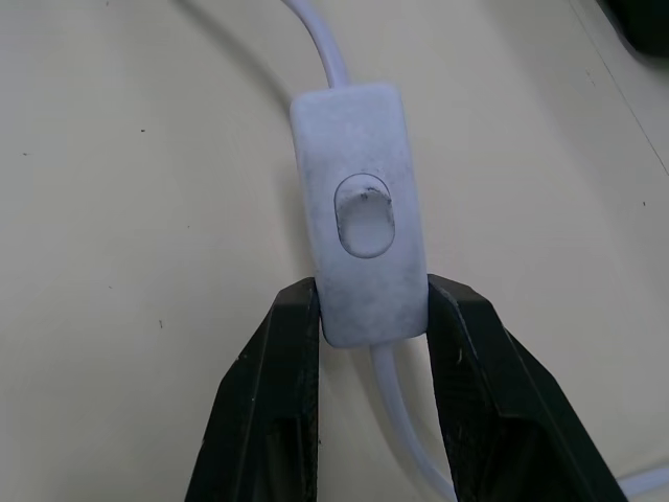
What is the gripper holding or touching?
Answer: The gripper is holding a white inline cord switch between its two black fingers.
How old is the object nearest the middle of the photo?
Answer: Can't tell its age from the photo.
What distance separates the switch @ 356,214 from the camera?
Answer: About 8.3 cm.
Could you estimate how far the point at 484,383 is from the camera?
Answer: About 6.3 cm.
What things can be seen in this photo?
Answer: There is a white inline switch on a pale cord, two black gripper fingers, a light-coloured surface with small dark marks, and part of a dark object in the top right corner.
